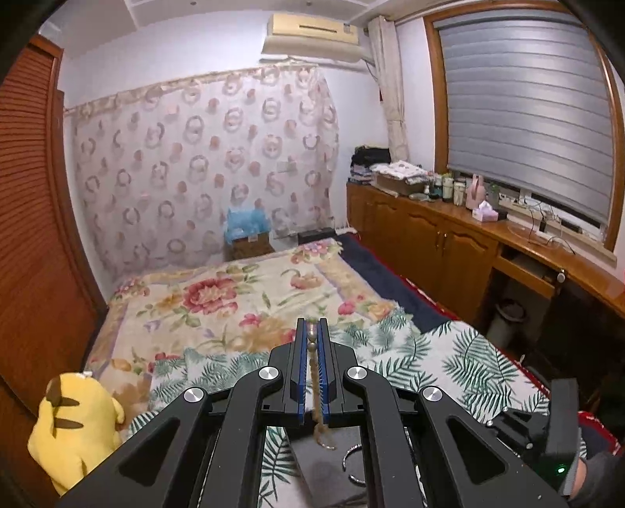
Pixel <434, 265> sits 1.5 meters from the camera.
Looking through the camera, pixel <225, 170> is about 1.8 meters away.
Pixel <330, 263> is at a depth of 1.3 meters.
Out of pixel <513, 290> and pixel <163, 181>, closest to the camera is pixel <513, 290>.
